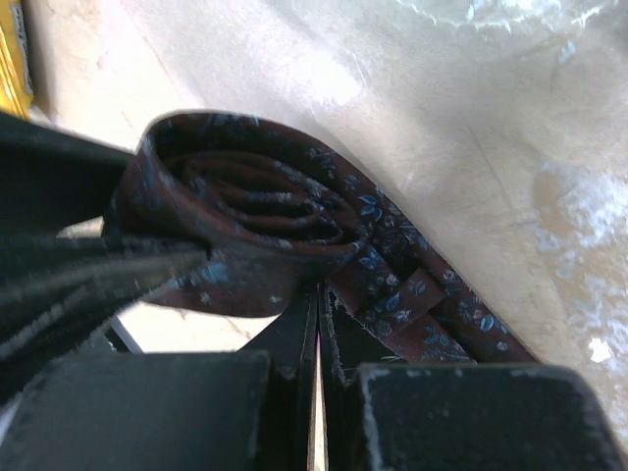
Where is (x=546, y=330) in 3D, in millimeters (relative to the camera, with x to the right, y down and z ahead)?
(79, 31, 135)

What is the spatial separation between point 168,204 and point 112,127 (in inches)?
6.44

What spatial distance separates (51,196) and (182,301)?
0.162 ft

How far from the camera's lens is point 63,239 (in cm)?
8.0

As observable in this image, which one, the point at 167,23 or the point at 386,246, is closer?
the point at 386,246

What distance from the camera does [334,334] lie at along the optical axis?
3.64 inches

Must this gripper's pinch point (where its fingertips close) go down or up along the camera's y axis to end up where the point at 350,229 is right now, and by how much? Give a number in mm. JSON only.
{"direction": "up", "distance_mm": 22}

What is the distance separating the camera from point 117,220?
10.6 centimetres

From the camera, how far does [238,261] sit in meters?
0.12

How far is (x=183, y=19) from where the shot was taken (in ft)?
0.57

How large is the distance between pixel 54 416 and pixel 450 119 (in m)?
0.13

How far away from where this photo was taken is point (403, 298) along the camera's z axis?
143 mm

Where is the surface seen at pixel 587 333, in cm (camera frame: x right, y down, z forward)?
(8.9, 3.1, 12.8)

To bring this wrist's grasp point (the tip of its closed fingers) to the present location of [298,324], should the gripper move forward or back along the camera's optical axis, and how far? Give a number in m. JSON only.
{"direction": "back", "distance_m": 0.050}

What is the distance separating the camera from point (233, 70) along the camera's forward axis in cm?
16.9

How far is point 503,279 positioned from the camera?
0.14 meters

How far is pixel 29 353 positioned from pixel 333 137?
120 mm

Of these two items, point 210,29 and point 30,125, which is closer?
point 30,125

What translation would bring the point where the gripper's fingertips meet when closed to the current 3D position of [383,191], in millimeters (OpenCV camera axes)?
(25, -37, 1)

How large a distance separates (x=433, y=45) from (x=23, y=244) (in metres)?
0.13

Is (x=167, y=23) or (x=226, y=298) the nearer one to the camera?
(x=226, y=298)

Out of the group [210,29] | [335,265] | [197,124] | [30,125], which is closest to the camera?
[30,125]

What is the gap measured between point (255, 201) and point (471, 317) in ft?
0.29

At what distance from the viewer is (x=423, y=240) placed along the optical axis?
0.14m

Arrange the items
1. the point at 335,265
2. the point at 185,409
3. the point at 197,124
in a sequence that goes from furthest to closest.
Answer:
the point at 335,265 → the point at 197,124 → the point at 185,409

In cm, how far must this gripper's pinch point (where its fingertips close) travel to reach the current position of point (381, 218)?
3.6

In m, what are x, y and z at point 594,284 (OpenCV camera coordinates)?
(0.088, 0.014, 0.123)
